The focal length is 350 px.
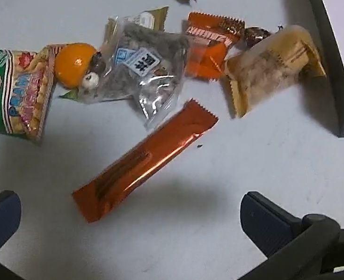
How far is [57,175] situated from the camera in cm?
27.8

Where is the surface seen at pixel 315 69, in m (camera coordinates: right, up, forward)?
(0.107, 0.050, 0.240)

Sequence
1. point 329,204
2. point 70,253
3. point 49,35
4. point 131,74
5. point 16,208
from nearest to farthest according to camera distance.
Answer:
1. point 16,208
2. point 329,204
3. point 70,253
4. point 131,74
5. point 49,35

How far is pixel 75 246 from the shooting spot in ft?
0.799

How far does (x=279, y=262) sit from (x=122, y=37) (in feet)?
0.847

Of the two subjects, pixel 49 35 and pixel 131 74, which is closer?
pixel 131 74

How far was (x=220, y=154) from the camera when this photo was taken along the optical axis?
25.8 cm

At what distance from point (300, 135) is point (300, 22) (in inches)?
4.81

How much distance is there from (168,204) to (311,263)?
6.95 inches

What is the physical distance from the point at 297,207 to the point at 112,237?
13.0 cm

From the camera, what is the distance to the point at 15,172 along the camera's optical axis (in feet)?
0.947

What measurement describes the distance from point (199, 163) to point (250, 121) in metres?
0.052

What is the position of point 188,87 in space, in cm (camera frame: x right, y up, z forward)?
(1.5, 4.4, 29.5)

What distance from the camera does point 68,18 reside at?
1.275 feet

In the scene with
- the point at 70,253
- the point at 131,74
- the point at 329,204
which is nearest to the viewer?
the point at 329,204

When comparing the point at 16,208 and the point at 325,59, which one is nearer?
the point at 16,208

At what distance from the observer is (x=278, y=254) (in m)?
0.076

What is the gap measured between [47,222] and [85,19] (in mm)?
240

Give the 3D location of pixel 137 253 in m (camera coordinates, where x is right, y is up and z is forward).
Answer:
(-0.022, -0.078, 0.233)

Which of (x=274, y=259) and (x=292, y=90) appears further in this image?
(x=292, y=90)

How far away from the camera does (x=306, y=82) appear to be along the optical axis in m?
0.272

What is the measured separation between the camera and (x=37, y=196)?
0.890ft

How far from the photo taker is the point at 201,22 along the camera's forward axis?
30.4 centimetres
